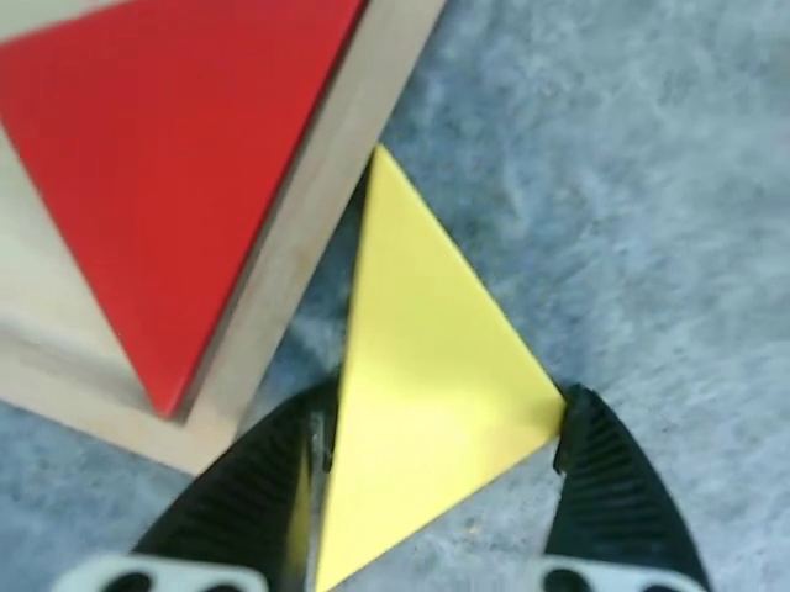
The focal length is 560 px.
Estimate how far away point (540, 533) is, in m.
0.130
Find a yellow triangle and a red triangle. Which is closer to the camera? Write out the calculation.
Yellow triangle: pixel (448, 400), depth ≈ 10.8 cm
Red triangle: pixel (154, 116), depth ≈ 8.7 cm
Compare the depths: 8.7 < 10.8
Closer: red triangle
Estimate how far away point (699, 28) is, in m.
0.089
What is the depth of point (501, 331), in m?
0.104
